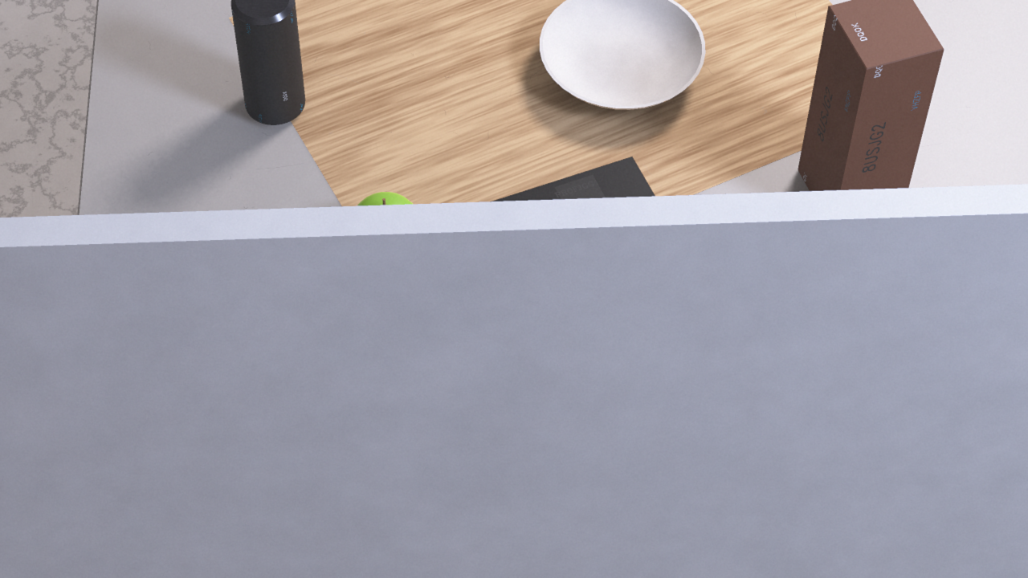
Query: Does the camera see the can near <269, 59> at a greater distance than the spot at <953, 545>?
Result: Yes
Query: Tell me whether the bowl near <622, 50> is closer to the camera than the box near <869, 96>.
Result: No
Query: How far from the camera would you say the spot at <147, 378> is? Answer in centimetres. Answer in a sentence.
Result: In this image, the depth of the spot at <147, 378> is roughly 123 cm.
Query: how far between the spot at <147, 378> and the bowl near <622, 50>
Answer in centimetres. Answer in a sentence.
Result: The estimated distance from the bowl near <622, 50> to the spot at <147, 378> is 78 cm.
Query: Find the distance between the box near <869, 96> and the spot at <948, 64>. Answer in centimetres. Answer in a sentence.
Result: The 3D distance between the box near <869, 96> and the spot at <948, 64> comes to 28 cm.
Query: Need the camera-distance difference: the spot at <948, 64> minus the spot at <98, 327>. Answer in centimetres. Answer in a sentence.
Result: Relative to the camera, the spot at <948, 64> is deeper than the spot at <98, 327> by 71 cm.
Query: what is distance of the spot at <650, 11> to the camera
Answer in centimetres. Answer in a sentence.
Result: The spot at <650, 11> lies at roughly 191 cm from the camera.
